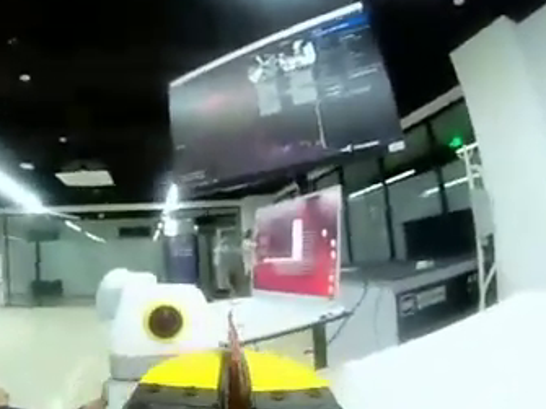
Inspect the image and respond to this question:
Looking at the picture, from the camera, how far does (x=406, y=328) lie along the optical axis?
2.124 m

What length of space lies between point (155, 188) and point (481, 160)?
13.860 feet

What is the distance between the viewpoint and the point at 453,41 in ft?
8.074

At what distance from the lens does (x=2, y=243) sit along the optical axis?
13.362ft

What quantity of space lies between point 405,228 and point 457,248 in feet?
3.139

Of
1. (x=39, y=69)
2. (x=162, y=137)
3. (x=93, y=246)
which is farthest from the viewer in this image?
(x=93, y=246)

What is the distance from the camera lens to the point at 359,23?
2.169 feet

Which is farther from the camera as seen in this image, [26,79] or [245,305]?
[26,79]

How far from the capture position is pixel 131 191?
16.003ft

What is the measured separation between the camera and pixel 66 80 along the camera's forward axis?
95.53 inches

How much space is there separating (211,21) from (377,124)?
6.408 feet

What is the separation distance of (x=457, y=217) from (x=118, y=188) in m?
4.524

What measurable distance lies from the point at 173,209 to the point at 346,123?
180.14 inches

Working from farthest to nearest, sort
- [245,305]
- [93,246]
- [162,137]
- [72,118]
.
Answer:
[93,246], [162,137], [72,118], [245,305]

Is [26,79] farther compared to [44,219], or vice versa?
[44,219]

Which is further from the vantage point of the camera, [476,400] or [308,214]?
[308,214]

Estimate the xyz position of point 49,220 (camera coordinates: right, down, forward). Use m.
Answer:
(-3.325, 0.281, 4.400)

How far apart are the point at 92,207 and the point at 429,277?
14.754ft

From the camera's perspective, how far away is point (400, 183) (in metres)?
4.231

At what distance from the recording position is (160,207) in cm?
493.1

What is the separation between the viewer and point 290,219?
0.812m

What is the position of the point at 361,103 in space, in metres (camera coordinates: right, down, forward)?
(0.181, -0.201, 0.663)

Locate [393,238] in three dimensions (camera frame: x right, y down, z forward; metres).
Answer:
(1.589, 0.455, 4.337)
